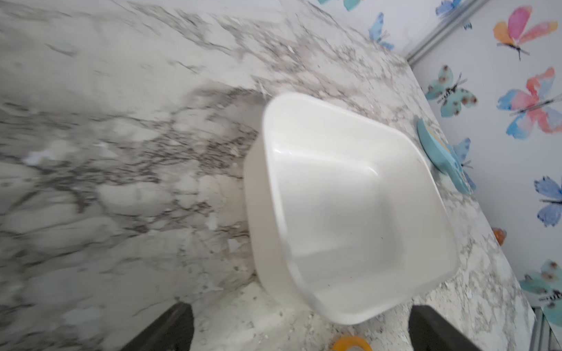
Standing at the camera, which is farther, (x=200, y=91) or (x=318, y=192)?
(x=318, y=192)

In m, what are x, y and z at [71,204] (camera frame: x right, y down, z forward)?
(-0.118, 0.016, 0.141)

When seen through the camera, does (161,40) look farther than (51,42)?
Yes

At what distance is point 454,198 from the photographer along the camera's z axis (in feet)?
1.562

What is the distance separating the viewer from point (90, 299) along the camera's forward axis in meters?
0.129

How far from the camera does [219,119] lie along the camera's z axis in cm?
22.1

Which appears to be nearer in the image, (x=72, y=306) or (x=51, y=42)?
(x=72, y=306)

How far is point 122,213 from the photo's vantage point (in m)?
0.152

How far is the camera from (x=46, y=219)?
13.4 cm

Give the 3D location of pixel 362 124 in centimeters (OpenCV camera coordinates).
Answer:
(8.4, -4.8, 23.2)

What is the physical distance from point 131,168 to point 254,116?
12.0 centimetres

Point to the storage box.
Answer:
(274, 188)

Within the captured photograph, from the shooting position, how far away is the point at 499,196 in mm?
561

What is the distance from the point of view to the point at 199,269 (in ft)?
0.528

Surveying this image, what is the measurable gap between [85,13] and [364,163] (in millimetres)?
296

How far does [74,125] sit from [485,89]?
806 mm

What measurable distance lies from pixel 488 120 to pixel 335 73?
1.616ft

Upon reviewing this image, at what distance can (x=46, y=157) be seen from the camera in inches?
5.69
